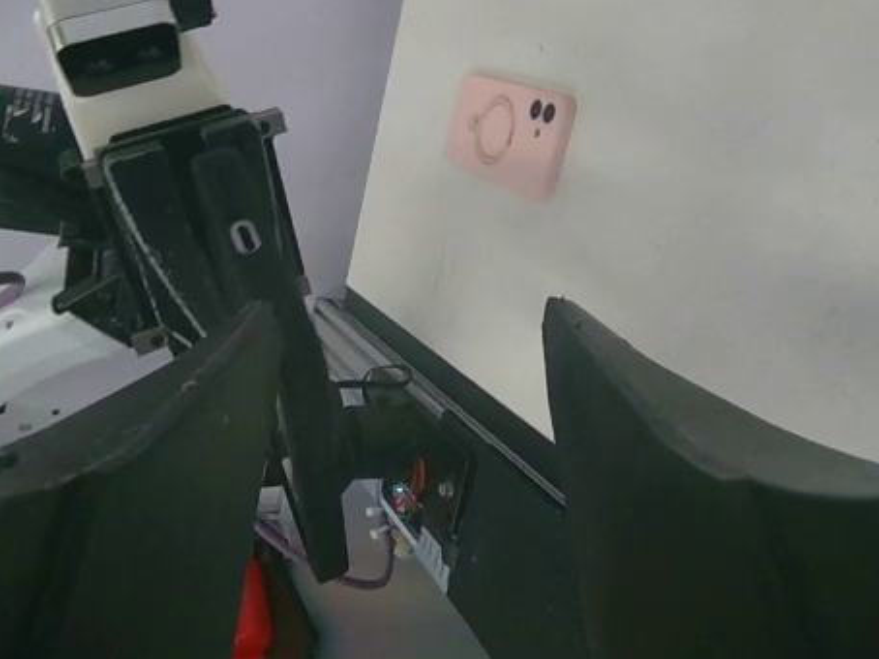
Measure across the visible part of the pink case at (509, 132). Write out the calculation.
Physical size ≈ 8.1 cm
Endpoints: (497, 183), (522, 83)
Apparent size = √((522 - 497)² + (183 - 83)²) = 103 px
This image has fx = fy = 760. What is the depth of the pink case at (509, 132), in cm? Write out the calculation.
Distance from the camera = focal length · physical size / apparent size = 760 · 8.1 / 103 = 59.8 cm
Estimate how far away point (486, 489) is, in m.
0.570
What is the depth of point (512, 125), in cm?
59.8
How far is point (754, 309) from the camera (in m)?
0.385
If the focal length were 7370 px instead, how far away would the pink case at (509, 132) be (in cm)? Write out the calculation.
Distance from the camera = focal length · physical size / apparent size = 7370 · 8.1 / 103 = 579.6 cm
